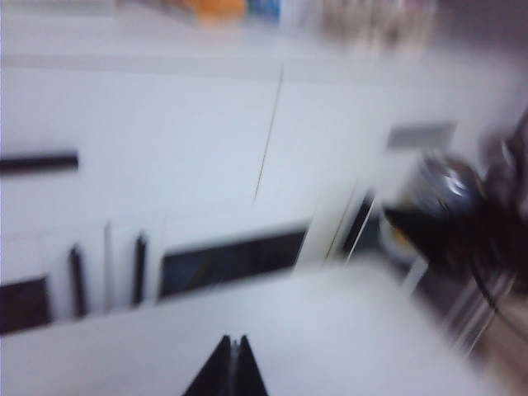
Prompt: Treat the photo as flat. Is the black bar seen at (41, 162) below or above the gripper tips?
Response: Above.

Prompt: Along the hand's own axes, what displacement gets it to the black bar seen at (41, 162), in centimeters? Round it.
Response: 21 cm to the left; 7 cm down; 27 cm forward.

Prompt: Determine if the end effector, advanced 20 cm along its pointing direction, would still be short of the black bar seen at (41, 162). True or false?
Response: true

